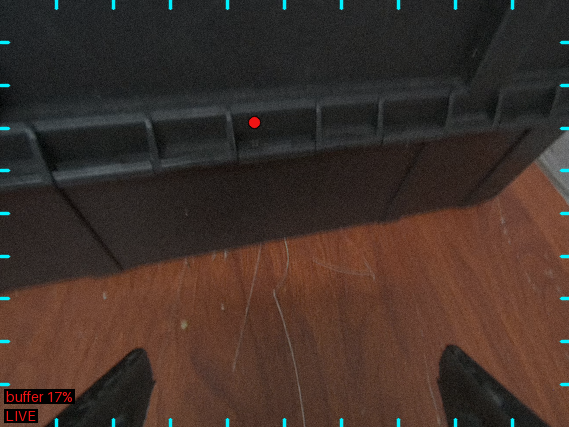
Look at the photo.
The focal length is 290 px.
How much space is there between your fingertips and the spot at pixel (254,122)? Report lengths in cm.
From the end effector fingertips to the spot at pixel (254,122) it is 7.8 cm.
